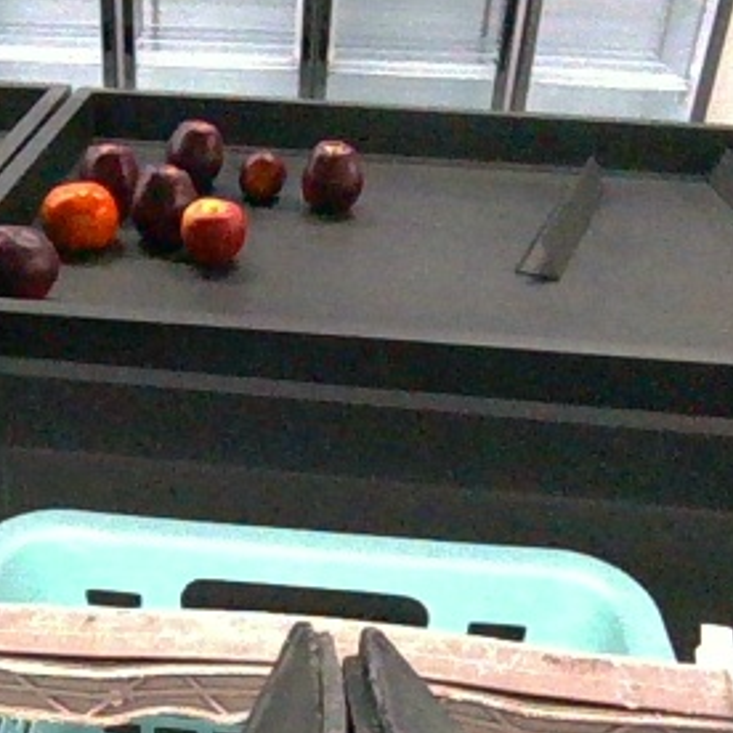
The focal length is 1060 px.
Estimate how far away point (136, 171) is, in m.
1.352
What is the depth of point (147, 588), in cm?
46.6
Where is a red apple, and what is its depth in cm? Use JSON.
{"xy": [213, 227], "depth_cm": 119.3}
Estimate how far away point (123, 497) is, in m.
0.812
